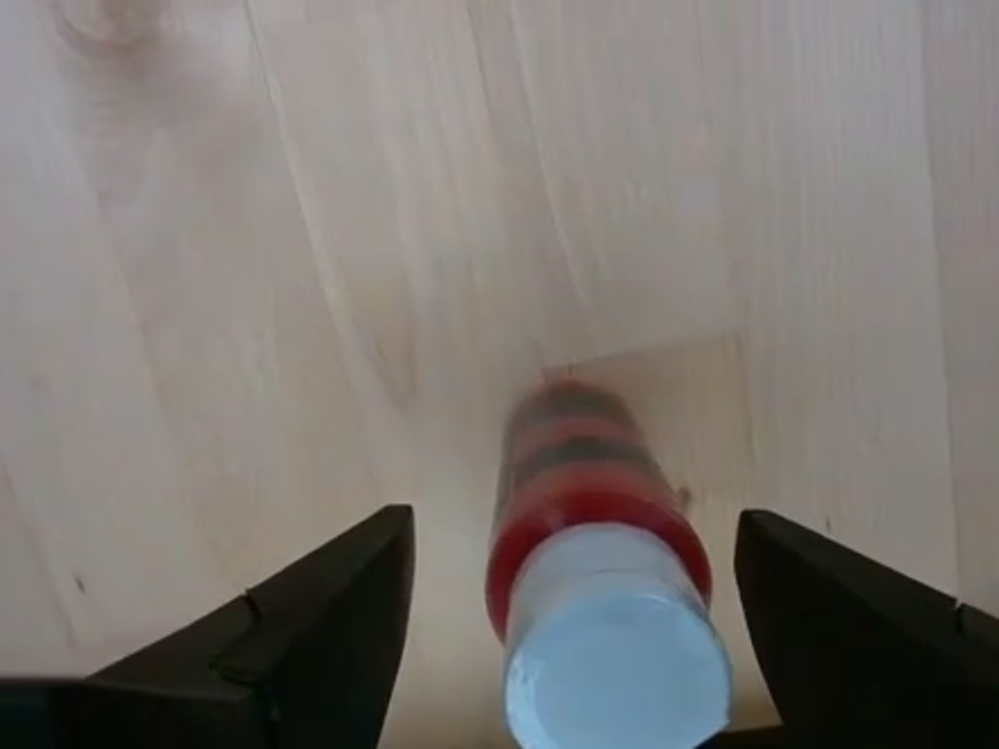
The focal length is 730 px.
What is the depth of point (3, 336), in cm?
17.7
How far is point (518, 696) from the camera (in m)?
0.085
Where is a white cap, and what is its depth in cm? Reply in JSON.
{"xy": [617, 673], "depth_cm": 8.3}
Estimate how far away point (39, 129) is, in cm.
16.6
